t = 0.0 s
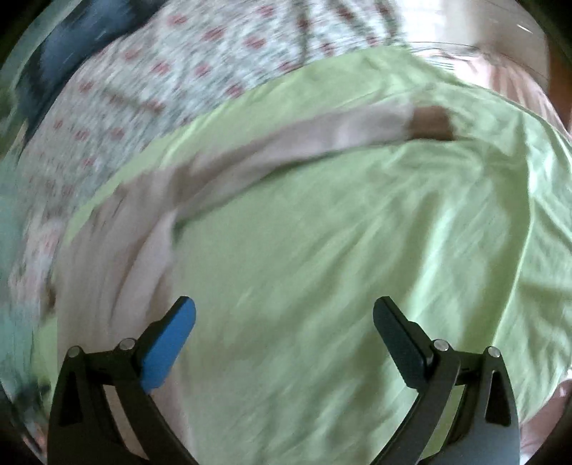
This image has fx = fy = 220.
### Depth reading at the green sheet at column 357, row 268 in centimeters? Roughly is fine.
16 cm.

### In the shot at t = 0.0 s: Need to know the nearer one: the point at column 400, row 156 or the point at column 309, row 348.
The point at column 309, row 348.

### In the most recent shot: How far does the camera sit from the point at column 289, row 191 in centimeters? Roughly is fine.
25 cm.

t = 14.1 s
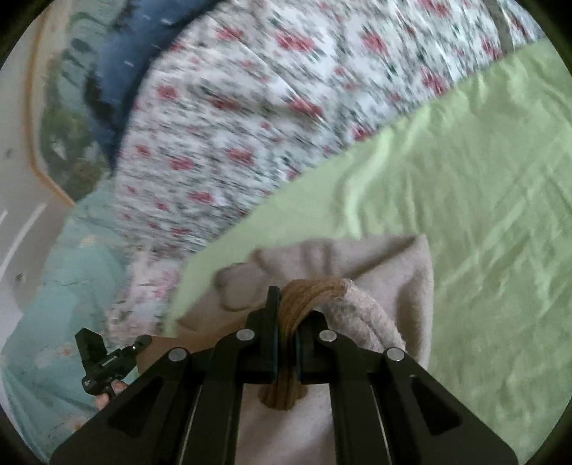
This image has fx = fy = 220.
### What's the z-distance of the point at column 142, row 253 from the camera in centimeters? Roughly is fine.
63 cm.

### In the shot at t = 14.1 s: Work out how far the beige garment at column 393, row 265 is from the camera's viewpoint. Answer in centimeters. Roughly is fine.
17 cm.

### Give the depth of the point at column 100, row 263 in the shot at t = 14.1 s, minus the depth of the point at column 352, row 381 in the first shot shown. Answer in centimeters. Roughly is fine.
44 cm.

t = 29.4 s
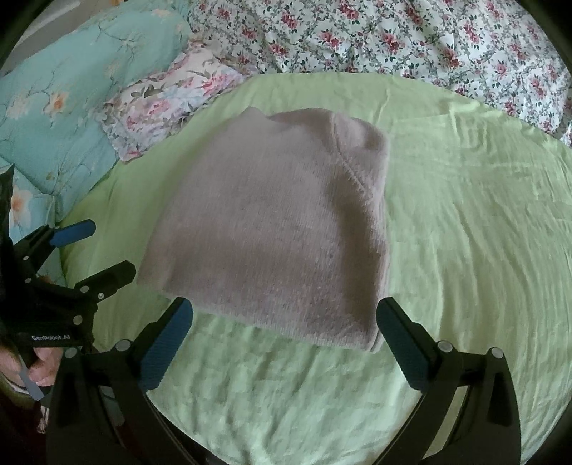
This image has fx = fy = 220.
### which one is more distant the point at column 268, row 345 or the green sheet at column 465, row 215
The green sheet at column 465, row 215.

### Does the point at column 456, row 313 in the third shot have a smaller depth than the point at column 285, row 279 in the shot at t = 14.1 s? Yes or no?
Yes.

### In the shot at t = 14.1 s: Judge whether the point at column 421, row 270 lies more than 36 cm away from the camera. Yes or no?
No.

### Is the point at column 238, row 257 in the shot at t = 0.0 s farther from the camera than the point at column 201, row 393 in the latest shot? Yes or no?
Yes.

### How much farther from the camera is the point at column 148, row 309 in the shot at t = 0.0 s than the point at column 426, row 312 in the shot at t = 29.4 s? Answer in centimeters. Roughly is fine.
8 cm.

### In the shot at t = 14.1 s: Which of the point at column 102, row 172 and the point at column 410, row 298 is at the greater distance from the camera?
The point at column 102, row 172.

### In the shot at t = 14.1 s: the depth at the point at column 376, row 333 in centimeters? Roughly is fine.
11 cm.

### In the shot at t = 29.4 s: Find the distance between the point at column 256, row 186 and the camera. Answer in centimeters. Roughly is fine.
19 cm.

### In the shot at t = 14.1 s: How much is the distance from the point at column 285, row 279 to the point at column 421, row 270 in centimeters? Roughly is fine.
16 cm.

